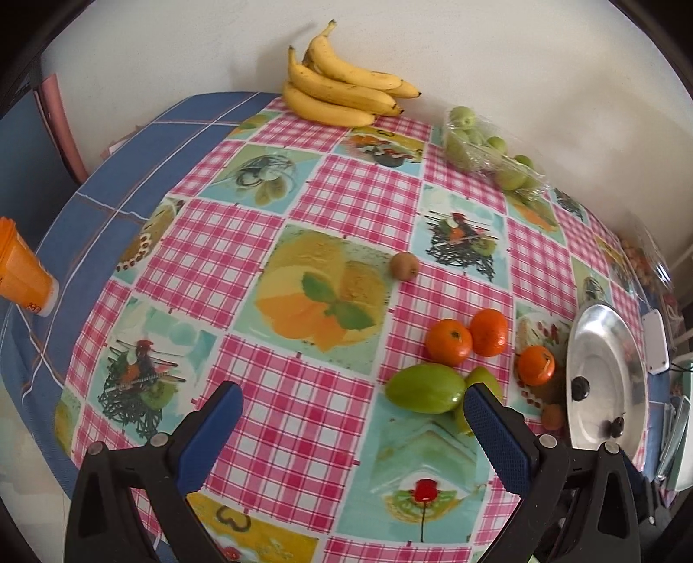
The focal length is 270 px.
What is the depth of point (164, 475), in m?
0.05
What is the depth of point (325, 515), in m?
0.14
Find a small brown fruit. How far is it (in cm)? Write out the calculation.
Location: (403, 264)
Edges: (390, 266), (419, 266)
Size in the image = 419 - 390 = 29 px
Actual size ≈ 2.4 cm
Depth = focal length × actual size / size in the image = 270 × 2.4 / 29 = 22.3 cm
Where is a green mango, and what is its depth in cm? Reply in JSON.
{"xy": [424, 388], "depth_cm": 16.4}
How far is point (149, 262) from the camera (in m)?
0.21
